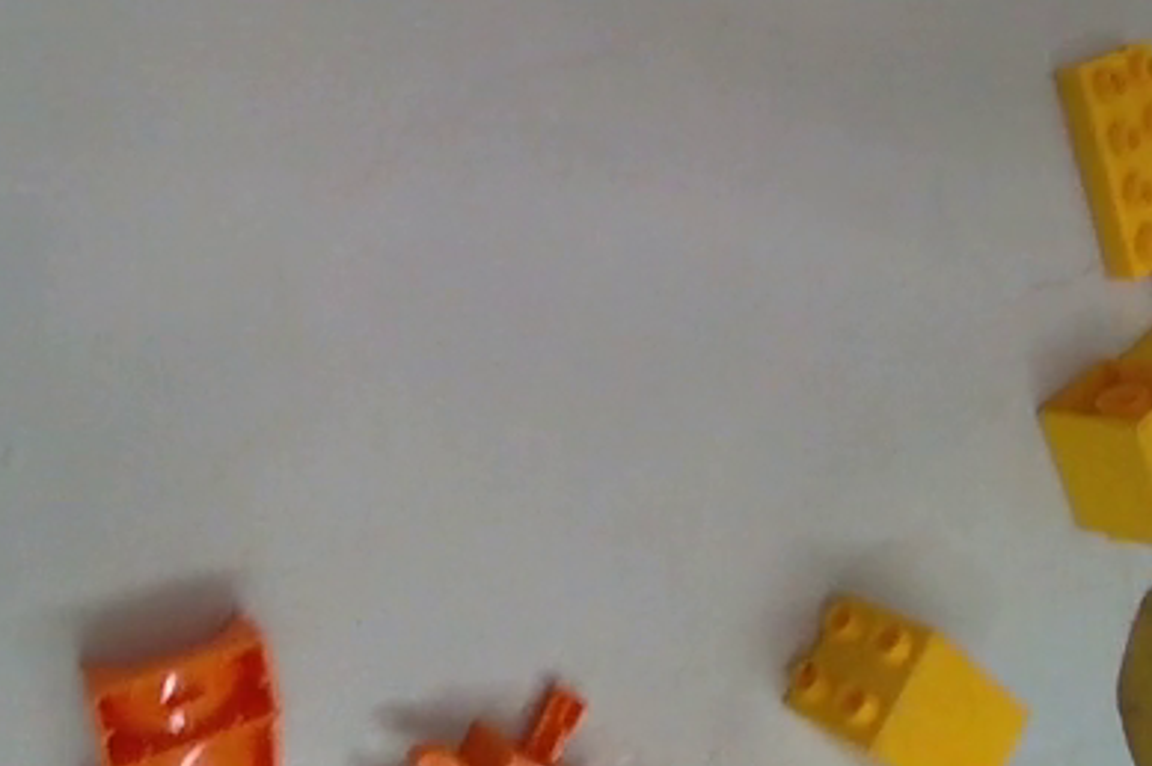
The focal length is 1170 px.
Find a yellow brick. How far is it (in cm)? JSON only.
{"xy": [883, 684], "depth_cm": 26.2}
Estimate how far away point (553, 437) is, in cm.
25.8
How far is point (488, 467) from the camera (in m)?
0.251
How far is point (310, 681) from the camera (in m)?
0.232
